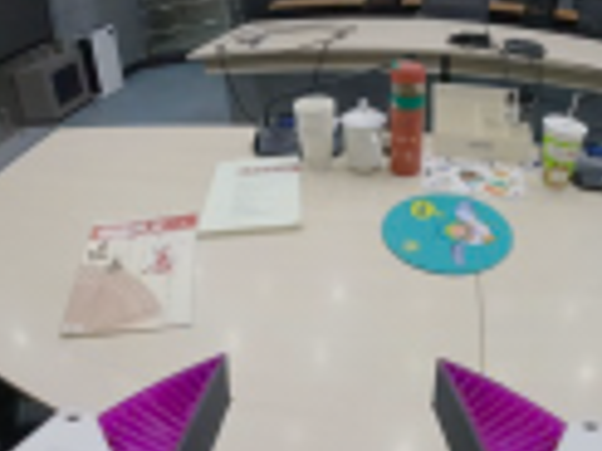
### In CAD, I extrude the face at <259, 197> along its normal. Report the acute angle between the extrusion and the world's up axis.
1°

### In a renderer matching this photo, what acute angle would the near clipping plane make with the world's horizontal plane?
54°

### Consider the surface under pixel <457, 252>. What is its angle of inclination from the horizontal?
1°

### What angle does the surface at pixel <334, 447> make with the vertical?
90°

